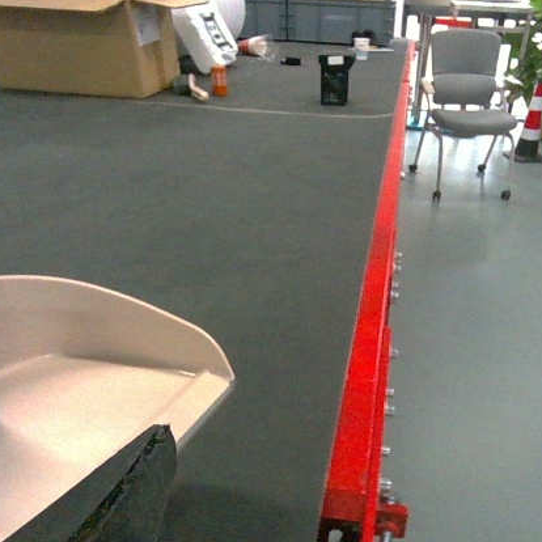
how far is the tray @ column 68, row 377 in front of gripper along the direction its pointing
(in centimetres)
19.5 cm
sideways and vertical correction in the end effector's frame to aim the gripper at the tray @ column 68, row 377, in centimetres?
left: 18.6 cm / down: 12.9 cm
